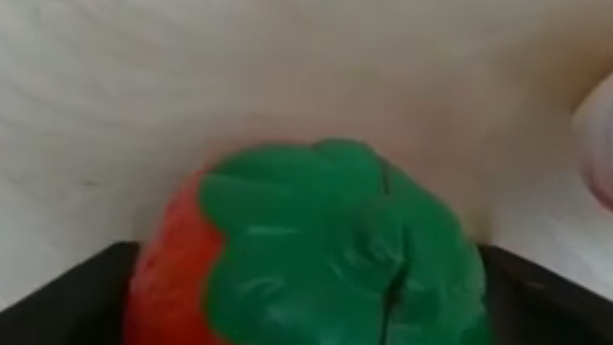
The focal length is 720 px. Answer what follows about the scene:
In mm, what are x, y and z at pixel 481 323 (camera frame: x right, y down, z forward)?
(19, 17, 81)

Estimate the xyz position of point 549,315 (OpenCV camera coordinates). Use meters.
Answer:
(0.028, 0.017, 0.086)

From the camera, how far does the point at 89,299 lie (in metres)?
0.08

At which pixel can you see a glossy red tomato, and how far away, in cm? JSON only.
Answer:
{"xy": [304, 326], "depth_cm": 7.2}

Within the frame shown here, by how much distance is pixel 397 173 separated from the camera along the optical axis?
85 mm

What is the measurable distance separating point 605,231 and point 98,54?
0.07m

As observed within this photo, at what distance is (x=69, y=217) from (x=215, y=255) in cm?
3.1

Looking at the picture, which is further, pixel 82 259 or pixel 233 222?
pixel 82 259

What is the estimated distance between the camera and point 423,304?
0.08m

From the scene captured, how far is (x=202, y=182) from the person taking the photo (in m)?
0.08

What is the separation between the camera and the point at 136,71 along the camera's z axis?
9.1 cm

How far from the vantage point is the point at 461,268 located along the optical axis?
0.08 m

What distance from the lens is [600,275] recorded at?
0.352 feet

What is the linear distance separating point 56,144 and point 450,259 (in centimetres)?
5.2

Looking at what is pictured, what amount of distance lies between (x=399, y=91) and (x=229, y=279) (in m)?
0.04

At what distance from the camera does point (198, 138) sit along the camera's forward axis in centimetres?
9.5

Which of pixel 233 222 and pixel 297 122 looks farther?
pixel 297 122

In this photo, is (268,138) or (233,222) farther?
(268,138)
